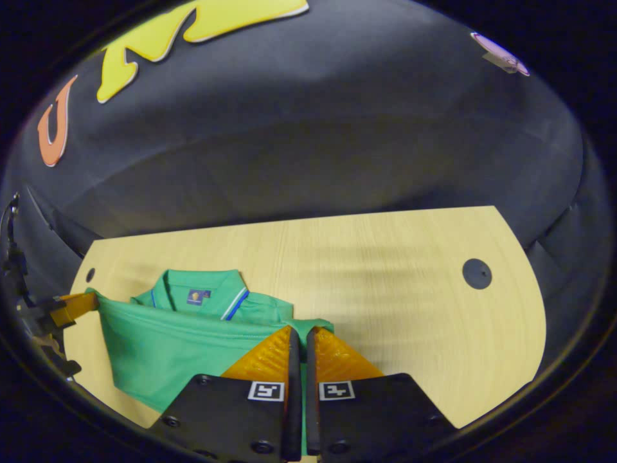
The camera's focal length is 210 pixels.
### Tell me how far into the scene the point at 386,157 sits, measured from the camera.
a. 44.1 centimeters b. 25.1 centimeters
b. 25.1 centimeters

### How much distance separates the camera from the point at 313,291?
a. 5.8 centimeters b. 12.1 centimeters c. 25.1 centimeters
c. 25.1 centimeters

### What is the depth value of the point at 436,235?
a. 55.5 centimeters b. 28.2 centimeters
b. 28.2 centimeters

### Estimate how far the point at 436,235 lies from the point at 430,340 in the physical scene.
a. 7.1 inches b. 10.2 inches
a. 7.1 inches

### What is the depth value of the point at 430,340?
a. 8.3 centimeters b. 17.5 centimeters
b. 17.5 centimeters

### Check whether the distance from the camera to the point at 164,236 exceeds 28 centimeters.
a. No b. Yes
b. Yes

